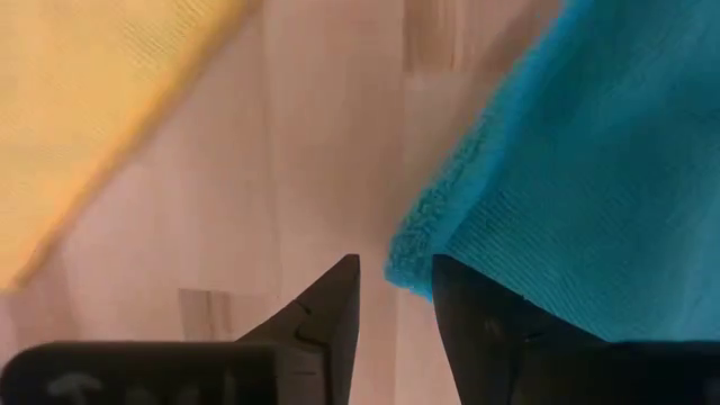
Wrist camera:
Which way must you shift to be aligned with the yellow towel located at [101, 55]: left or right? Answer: From what I can see, left.
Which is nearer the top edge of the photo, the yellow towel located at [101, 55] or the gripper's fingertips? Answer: The yellow towel located at [101, 55] is closer to the top edge than the gripper's fingertips.
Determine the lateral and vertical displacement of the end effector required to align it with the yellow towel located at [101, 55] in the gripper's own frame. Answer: The gripper should go 97 mm left and 60 mm up.
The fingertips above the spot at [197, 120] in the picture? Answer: Nope.
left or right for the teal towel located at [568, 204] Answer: Right.
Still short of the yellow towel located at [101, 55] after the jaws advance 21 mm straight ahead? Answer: yep
